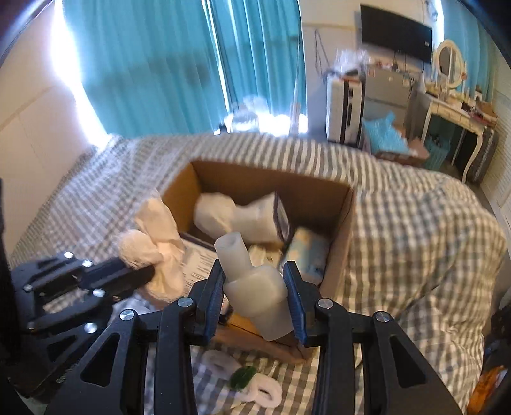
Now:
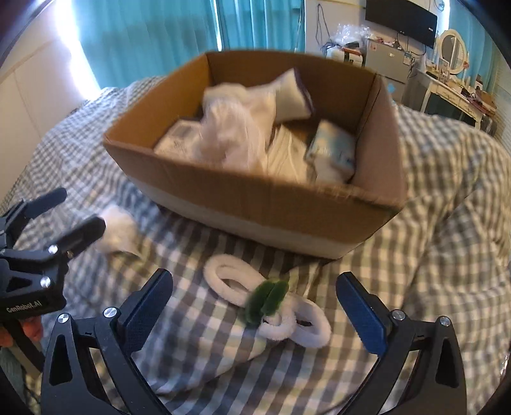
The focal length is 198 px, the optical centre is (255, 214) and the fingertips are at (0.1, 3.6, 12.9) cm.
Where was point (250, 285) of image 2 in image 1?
[231, 370]
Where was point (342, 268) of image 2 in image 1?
[296, 368]
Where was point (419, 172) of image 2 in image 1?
[387, 270]
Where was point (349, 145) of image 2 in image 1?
[322, 251]
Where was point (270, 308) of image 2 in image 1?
[241, 385]
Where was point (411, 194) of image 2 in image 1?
[376, 289]
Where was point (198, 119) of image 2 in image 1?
[191, 237]
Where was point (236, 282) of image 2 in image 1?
[222, 367]
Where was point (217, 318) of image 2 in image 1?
[212, 384]
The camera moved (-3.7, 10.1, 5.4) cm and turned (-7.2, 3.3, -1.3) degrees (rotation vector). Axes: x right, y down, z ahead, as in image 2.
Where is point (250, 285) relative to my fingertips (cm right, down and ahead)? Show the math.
In image 1: (231, 370)
Lens distortion: too large to triangulate
Estimated depth ≈ 13.5 cm
Right of the camera ≈ -0.3 cm
Down from the camera ≈ 5.1 cm
Offset = (right, down, depth) - fingertips = (-0.3, 5.1, 13.5) - (0.1, 3.6, 12.9) = (-0.4, 1.5, 0.6) cm
Is that point where the fingertips would close? maybe
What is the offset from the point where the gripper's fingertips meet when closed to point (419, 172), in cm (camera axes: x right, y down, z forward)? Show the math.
In image 1: (387, 270)
Lens distortion: too large to triangulate
Estimated depth ≈ 17.3 cm
Right of the camera ≈ 19.9 cm
Down from the camera ≈ -5.0 cm
Offset = (right, down, depth) - fingertips = (19.9, -5.0, 17.3) - (0.1, 3.6, 12.9) = (19.8, -8.6, 4.4) cm
Is that point where the fingertips would close? no
